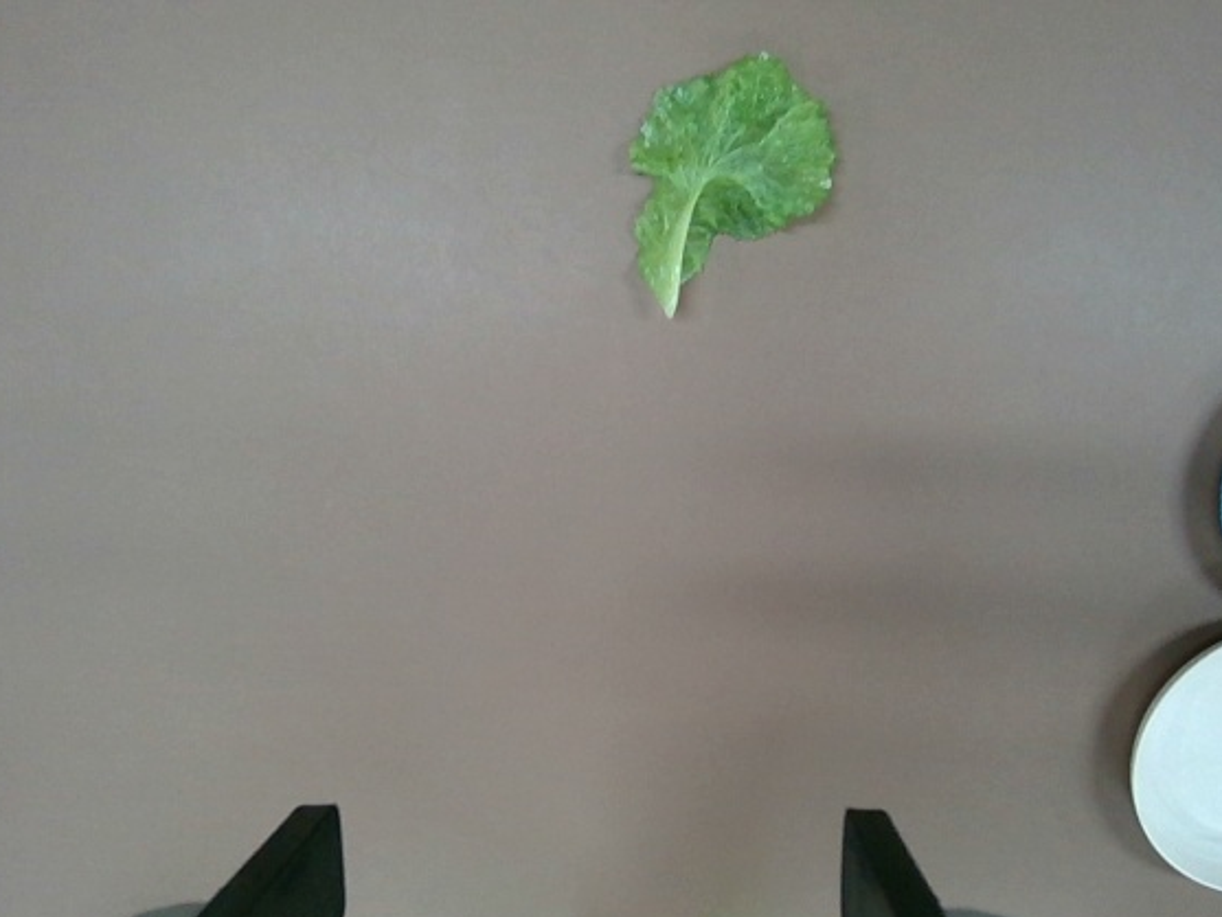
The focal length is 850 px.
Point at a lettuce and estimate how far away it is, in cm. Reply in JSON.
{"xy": [733, 148], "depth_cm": 55.1}
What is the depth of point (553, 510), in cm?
62.8
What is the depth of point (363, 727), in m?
0.674
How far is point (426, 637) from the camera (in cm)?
65.4
